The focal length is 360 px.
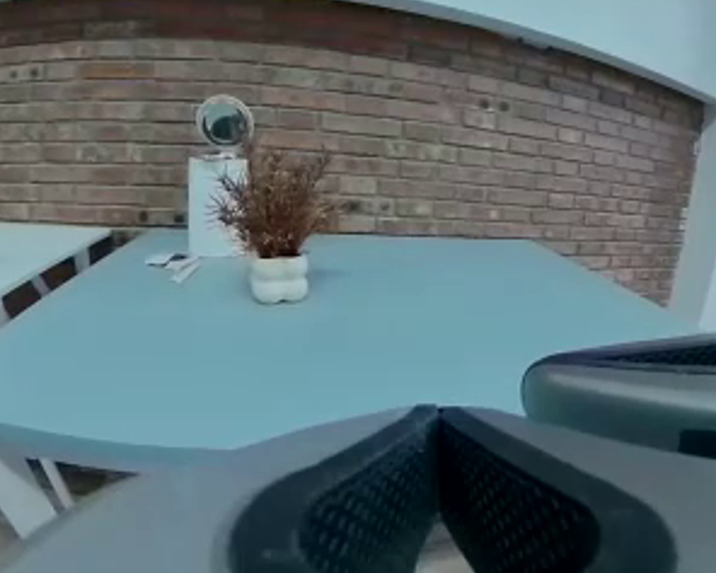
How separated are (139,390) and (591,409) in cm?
42.3

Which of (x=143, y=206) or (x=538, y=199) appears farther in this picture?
(x=538, y=199)

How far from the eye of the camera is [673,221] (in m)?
1.194

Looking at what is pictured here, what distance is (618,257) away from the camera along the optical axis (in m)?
1.211

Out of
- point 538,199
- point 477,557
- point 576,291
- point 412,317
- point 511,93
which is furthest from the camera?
point 538,199

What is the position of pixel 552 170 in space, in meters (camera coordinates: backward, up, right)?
(-1.056, 0.381, 0.641)

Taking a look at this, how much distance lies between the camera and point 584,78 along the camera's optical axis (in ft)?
3.112

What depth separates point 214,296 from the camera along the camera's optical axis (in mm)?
612

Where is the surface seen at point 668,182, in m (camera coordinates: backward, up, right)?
(-1.126, 0.403, 1.271)

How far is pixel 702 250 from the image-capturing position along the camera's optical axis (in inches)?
44.68

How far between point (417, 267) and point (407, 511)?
726 millimetres

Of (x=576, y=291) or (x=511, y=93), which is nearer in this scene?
(x=576, y=291)

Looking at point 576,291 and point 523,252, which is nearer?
point 576,291

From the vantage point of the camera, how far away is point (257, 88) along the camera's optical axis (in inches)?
35.07

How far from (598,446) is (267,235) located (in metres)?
0.532

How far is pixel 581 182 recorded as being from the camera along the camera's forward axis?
108.3 centimetres

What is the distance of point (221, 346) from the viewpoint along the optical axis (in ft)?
1.546

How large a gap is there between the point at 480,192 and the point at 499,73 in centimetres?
37.8

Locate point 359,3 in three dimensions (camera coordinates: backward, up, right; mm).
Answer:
(-827, 766, -25)

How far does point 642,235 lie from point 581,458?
5.210 feet

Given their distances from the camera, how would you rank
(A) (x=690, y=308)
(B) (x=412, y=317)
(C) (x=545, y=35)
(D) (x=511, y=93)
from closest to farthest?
(B) (x=412, y=317) < (C) (x=545, y=35) < (D) (x=511, y=93) < (A) (x=690, y=308)

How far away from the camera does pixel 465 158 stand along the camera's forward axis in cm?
101.5

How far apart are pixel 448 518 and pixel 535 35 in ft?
3.759
